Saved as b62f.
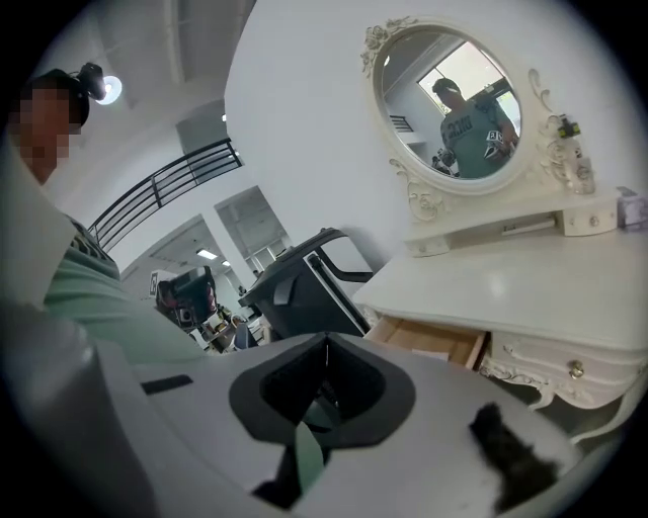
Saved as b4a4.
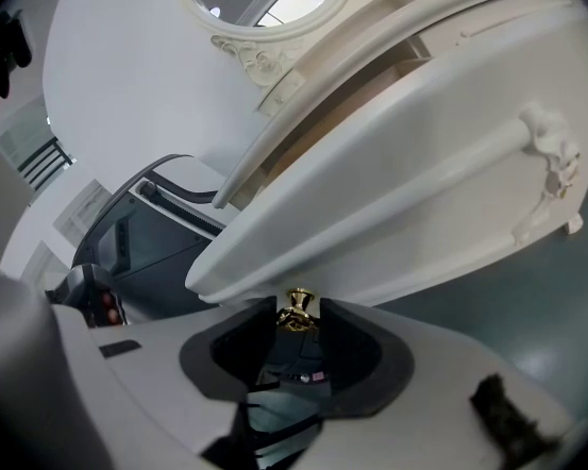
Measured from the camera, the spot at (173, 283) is 37.7 centimeters away.
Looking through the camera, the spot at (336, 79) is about 13.5 centimeters away.
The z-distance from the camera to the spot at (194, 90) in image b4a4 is 46.9 centimeters.
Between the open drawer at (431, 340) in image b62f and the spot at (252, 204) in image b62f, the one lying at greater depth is the spot at (252, 204) in image b62f.
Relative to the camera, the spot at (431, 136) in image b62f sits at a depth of 39.7 centimeters.
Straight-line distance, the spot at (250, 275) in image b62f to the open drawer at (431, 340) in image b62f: 219.7 centimeters.
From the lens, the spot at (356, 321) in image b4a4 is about 7.4 centimeters away.
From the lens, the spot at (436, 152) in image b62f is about 41.7 centimeters away.
